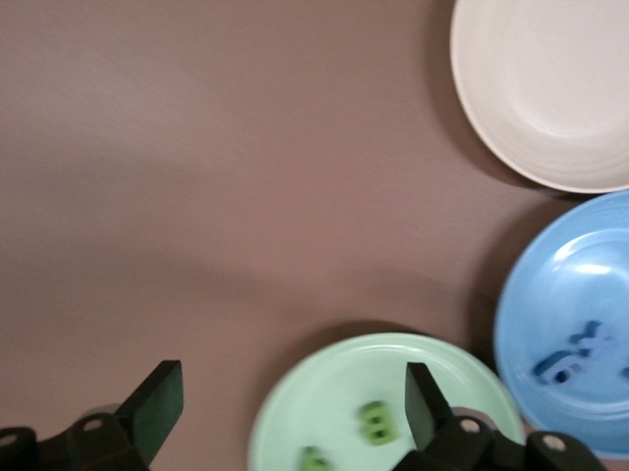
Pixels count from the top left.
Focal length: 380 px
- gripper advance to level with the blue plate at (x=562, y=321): 0.123 m
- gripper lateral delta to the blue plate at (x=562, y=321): Right: 0.196 m
